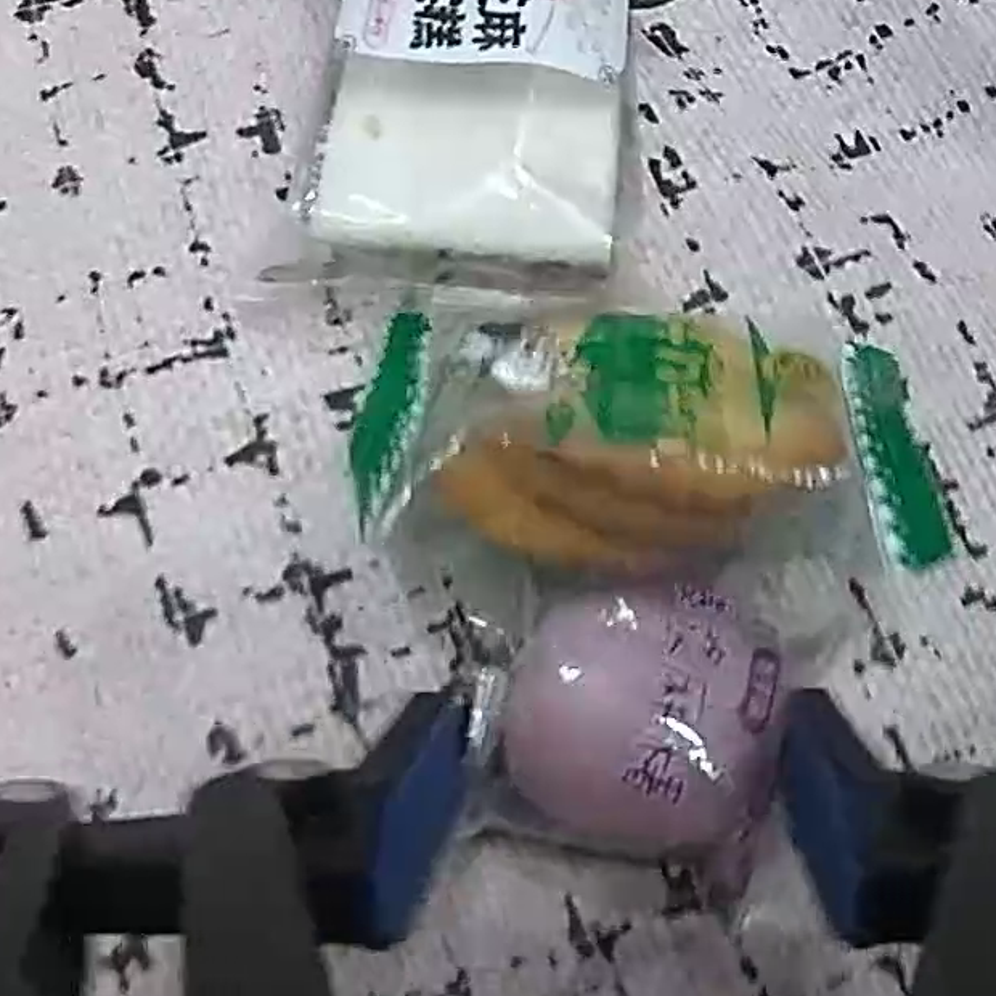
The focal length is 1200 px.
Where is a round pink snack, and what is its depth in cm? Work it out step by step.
Position in the image: (640, 707)
Endpoints: (635, 850), (645, 588)
Apparent size = sqrt((645 - 635)^2 + (850 - 588)^2) = 262 px
Actual size ≈ 3.4 cm
Depth = focal length * actual size / apparent size = 1200 * 3.4 / 262 = 15.6 cm
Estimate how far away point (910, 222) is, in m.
0.218
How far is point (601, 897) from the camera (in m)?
0.163
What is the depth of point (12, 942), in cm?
6.8
